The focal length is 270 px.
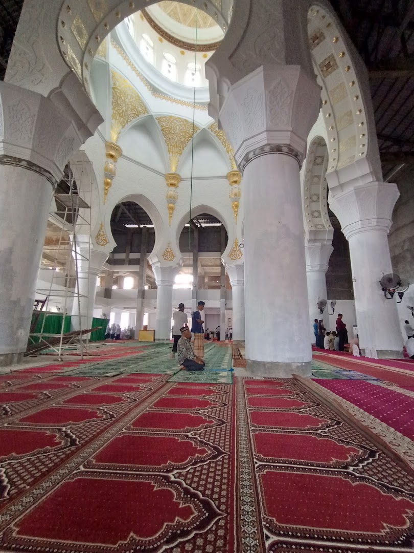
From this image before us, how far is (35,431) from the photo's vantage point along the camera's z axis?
135 centimetres

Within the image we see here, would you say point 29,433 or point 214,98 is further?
point 214,98

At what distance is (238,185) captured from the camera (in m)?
11.3

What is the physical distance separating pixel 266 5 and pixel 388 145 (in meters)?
8.64

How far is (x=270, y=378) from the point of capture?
297cm

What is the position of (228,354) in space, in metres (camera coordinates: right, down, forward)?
(0.48, 1.73, 6.05)

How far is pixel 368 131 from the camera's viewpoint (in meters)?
5.54

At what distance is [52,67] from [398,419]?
5525mm

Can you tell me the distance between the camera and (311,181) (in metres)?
8.27

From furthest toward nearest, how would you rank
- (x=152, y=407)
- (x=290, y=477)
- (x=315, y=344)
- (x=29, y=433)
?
(x=315, y=344) → (x=152, y=407) → (x=29, y=433) → (x=290, y=477)

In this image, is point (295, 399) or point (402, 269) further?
point (402, 269)

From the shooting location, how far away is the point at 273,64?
11.4ft

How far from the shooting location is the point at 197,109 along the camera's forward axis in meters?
11.3

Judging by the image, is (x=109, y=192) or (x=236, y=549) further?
(x=109, y=192)

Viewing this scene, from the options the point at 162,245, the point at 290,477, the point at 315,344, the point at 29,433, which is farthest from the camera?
the point at 162,245

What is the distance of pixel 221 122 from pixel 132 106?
25.0ft

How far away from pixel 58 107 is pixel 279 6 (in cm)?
342

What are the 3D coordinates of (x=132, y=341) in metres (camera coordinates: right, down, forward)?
(-3.51, 3.06, 12.78)

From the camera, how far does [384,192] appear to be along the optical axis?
5289mm

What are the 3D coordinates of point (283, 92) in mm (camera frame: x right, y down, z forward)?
(970, -2318, 3436)

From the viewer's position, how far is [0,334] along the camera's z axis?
3.41 metres

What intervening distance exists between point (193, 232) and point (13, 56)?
1494cm

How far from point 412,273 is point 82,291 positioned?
1239 cm
